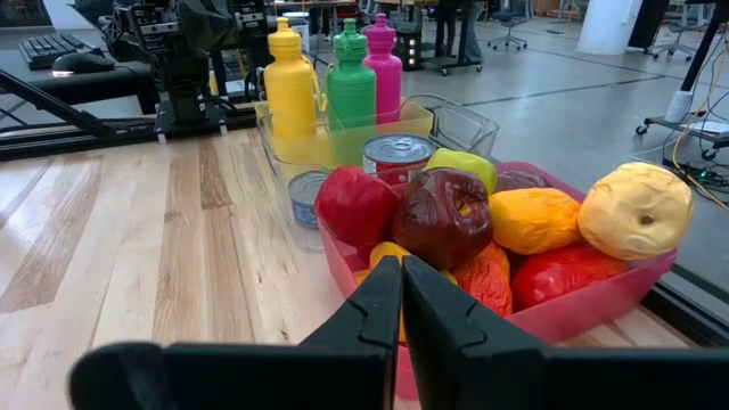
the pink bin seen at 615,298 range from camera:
293 mm
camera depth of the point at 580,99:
3820 mm
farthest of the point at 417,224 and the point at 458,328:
The point at 417,224
